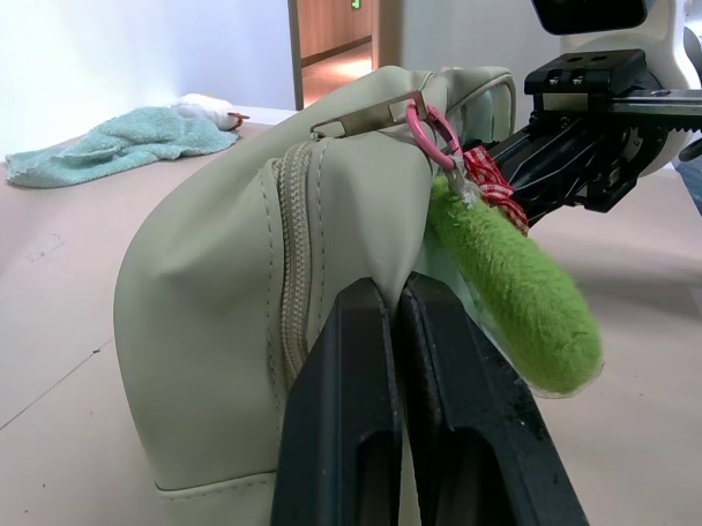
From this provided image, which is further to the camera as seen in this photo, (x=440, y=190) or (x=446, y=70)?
(x=446, y=70)

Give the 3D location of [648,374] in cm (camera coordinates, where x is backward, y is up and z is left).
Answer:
(-25.5, -6.4, -16.9)

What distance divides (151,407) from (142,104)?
30.68 inches

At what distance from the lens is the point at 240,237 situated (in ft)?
0.341

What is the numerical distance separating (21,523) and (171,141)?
48.1 centimetres

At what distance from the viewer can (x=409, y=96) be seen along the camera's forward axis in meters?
0.120

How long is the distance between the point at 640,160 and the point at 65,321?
0.339 m

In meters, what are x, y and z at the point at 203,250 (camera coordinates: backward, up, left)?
(-0.105, 0.003, 0.034)

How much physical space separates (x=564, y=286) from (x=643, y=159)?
11.1 centimetres

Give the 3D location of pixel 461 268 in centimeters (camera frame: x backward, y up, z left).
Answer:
(-11.6, -0.1, -2.8)

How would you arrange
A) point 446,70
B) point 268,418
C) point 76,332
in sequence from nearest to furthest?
point 268,418 < point 446,70 < point 76,332

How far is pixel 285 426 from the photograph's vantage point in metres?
0.062

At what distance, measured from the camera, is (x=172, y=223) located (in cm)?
11.3

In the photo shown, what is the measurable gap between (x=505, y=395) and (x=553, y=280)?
0.046 meters

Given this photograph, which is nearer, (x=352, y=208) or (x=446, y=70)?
(x=352, y=208)

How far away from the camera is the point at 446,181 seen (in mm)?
118

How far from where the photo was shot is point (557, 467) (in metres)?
0.055

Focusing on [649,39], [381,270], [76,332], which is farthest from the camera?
[76,332]

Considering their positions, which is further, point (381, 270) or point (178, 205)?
point (178, 205)

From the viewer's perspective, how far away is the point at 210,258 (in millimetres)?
104

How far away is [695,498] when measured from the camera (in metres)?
0.192

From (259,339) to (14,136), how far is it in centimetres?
65.7

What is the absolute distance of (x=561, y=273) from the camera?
102 mm
